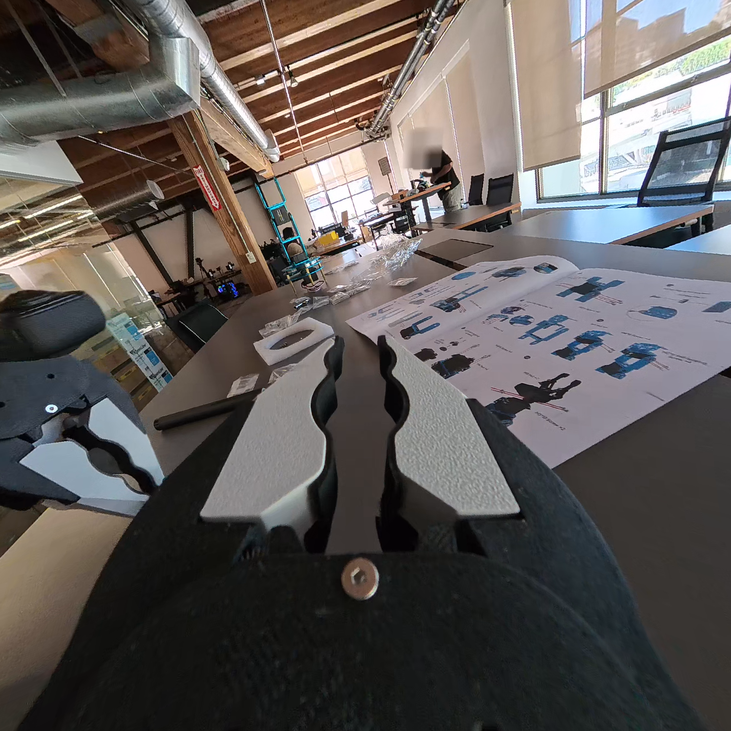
- depth of the open instruction booklet near 554,340
(Unit: millimeters) Tell me briefly.
- Somewhere near 286 mm.
- Looking at this photo, is the black rod near 205,411 farther from the camera than the white foam tray near 294,344? Return a boolean.
- false
- Which is the more faraway one, the spot at 281,472 or the spot at 130,479? Answer in a sentence.
- The spot at 130,479 sits farther back.
- What distance separates the spot at 485,56 from the camera? (Unit: millimeters) Tell me briefly.
- Depth: 4200 mm.
- What distance is the spot at 106,382 from the camera at? (Unit: millimeters) Tell me briefly.
- Estimated at 238 mm.
- Camera distance of the spot at 106,477? (Unit: millimeters) Tell me briefly.
- Roughly 217 mm from the viewpoint.
- the depth at the spot at 717,85? (Unit: millimeters) Tell me briefly.
- 2482 mm from the camera.
- What's the spatial distance between the white foam tray near 294,344 and the spot at 281,472? (Unit: millimeters) Tell me briefly.
- Approximately 425 mm.
